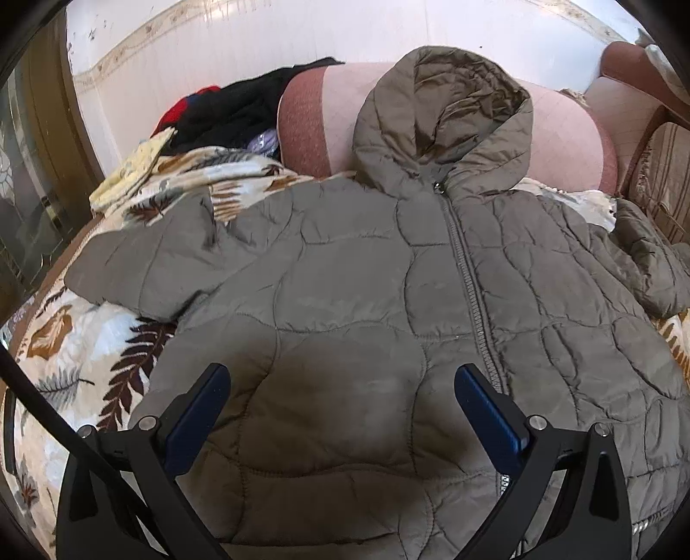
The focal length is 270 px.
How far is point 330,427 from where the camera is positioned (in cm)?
13.3

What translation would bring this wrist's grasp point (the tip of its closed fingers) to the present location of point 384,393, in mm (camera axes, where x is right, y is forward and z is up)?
(24, 15, -27)

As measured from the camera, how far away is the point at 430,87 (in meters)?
0.29

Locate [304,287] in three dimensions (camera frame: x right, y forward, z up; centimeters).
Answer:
(-3.1, 21.0, 0.1)

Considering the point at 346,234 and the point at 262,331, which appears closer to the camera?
the point at 262,331

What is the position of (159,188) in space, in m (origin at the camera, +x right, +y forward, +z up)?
(-0.382, 0.425, 0.209)

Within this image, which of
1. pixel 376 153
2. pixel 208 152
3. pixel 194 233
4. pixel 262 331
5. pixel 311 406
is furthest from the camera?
pixel 208 152

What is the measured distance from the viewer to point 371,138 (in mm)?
305

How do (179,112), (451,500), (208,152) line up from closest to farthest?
(451,500) < (208,152) < (179,112)

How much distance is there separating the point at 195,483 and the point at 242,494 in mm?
32

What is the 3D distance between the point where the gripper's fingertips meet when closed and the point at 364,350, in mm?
41

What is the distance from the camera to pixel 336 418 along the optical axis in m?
0.14

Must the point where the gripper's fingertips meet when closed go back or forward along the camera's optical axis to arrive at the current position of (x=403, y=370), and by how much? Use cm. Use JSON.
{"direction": "forward", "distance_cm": 2.7}

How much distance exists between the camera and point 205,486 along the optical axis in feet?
0.35

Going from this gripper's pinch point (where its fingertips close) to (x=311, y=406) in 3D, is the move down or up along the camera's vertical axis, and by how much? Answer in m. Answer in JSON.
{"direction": "down", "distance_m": 0.033}

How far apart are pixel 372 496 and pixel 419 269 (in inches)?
6.88

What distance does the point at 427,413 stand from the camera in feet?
0.45

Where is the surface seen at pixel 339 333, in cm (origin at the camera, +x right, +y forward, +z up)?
(-0.3, 17.9, -3.0)

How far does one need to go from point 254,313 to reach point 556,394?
22.8cm

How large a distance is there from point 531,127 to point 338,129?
0.32 metres

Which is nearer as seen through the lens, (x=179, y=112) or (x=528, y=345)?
(x=528, y=345)

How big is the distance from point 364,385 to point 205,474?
0.370 ft

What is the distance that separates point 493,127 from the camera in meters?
0.33

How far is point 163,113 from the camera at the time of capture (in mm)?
591

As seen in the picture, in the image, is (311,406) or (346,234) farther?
(346,234)

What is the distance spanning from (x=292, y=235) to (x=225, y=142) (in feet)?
1.28

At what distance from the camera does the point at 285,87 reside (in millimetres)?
445
